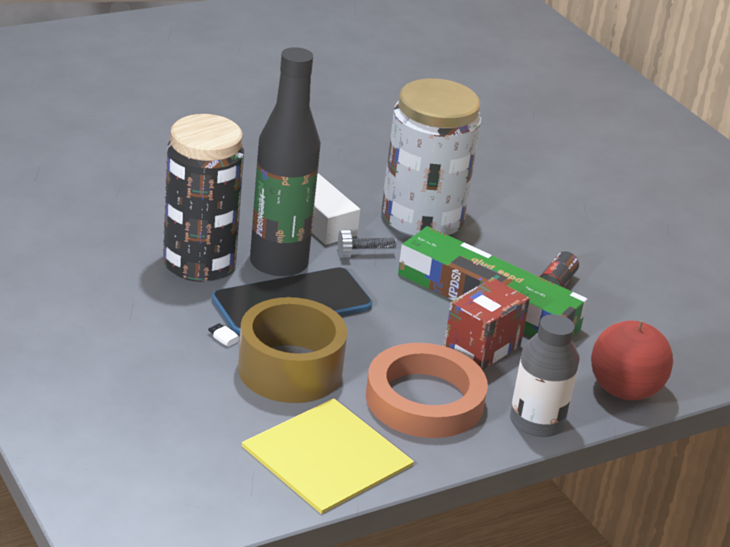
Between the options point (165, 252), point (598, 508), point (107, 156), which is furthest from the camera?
point (598, 508)

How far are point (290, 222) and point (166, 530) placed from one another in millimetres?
390

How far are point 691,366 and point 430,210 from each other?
31.2cm

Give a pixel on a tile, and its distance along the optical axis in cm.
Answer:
(327,455), 140.0 cm

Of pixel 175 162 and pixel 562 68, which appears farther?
pixel 562 68

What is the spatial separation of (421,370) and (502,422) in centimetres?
9.6

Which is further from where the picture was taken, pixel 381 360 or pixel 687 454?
pixel 687 454

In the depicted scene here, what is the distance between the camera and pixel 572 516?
94.90 inches

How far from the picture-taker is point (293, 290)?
1.594m

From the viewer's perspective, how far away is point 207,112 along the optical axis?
189.0cm

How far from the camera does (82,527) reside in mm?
1303

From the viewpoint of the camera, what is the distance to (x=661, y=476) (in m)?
2.225

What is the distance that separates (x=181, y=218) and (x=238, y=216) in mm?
59

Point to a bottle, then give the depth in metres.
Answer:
[286, 174], 1.560 metres

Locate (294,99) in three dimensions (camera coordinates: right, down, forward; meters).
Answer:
(-0.067, -0.164, 1.532)

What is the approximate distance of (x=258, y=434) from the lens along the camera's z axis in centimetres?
142.1

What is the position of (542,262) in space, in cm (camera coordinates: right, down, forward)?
(18.5, -1.2, 169.7)

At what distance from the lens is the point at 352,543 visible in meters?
2.315

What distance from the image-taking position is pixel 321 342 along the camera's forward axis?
4.974 ft
